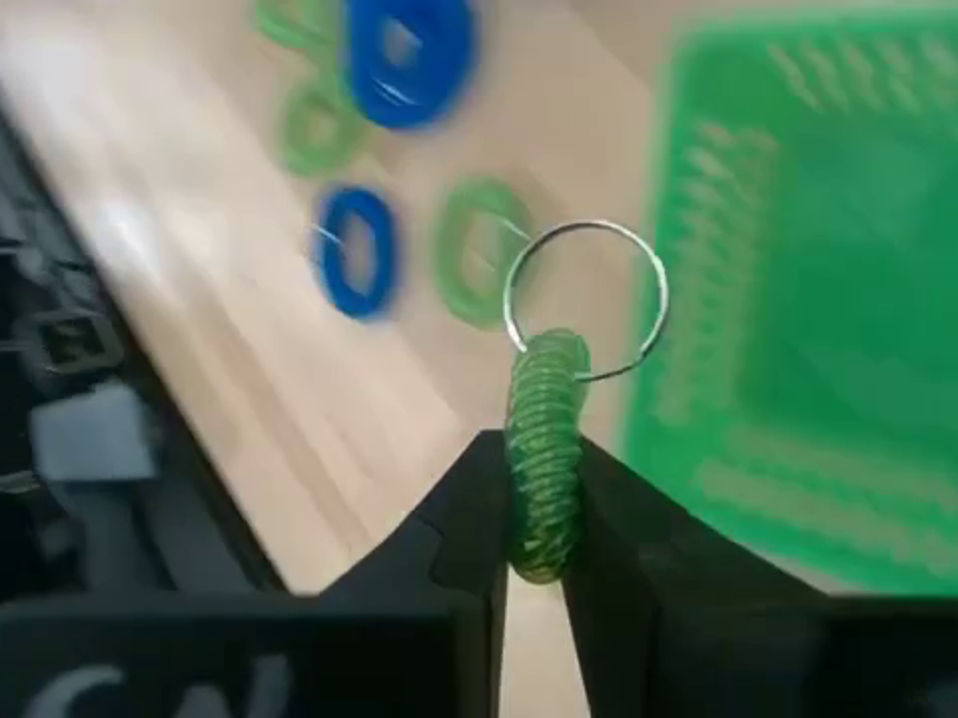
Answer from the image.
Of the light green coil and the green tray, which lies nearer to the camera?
The light green coil

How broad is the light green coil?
1.0 cm

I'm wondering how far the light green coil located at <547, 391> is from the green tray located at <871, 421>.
12.4 cm

